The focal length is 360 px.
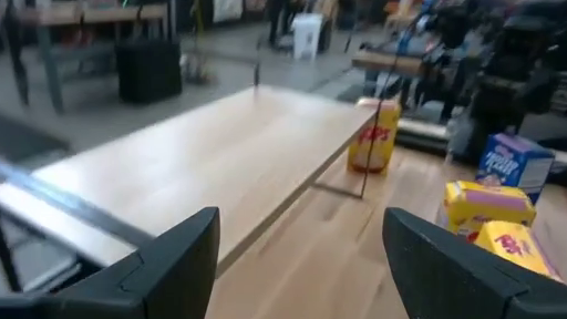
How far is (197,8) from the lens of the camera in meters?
4.38

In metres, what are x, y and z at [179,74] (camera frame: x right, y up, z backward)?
(-1.037, 0.846, -3.559)

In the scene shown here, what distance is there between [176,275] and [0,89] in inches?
183.94

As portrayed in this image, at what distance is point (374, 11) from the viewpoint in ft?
15.07

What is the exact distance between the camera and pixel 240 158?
340mm

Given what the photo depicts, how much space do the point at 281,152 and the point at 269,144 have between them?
2.1 centimetres

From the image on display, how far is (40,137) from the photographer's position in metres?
2.70

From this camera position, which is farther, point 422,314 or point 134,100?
point 134,100

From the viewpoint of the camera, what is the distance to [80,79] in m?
3.56

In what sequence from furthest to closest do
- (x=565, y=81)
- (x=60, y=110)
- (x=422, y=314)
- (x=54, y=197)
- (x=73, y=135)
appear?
(x=60, y=110)
(x=73, y=135)
(x=565, y=81)
(x=54, y=197)
(x=422, y=314)

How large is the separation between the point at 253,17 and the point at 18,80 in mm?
2957

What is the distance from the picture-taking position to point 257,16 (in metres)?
4.95

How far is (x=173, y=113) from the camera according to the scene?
3359mm

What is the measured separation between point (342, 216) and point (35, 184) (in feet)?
1.27

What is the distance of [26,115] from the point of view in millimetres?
3071

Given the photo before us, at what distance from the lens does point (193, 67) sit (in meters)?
4.41

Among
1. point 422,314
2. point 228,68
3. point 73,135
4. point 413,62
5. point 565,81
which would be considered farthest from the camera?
point 228,68

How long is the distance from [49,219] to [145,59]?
129.50 inches

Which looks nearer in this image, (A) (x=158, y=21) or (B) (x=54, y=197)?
(B) (x=54, y=197)

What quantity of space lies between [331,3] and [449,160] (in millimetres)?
4468

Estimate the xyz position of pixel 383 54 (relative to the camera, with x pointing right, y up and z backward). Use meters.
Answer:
(0.511, 0.535, -1.848)

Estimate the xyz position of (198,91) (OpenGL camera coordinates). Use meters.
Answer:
(-0.932, 0.747, -3.916)

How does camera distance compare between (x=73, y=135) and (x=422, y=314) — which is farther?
(x=73, y=135)
